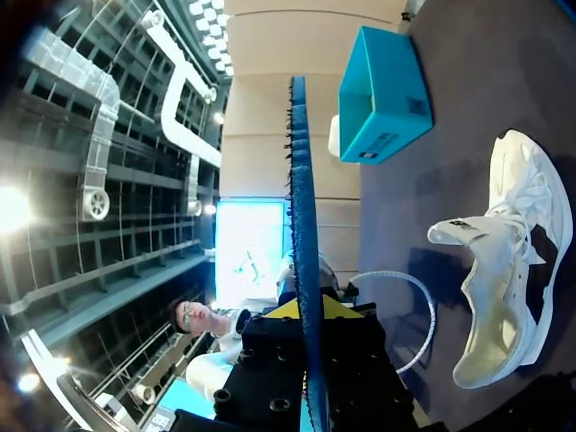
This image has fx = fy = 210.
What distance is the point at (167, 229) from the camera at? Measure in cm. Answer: roughly 541.2 centimetres
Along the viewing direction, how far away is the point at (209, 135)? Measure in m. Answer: roughly 5.541 metres
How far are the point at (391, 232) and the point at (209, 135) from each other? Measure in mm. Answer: roughly 6102 millimetres
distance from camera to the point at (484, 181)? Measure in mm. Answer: roughly 211 millimetres
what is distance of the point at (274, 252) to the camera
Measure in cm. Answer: roughly 189.5 centimetres
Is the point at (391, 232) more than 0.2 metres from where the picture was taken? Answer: yes
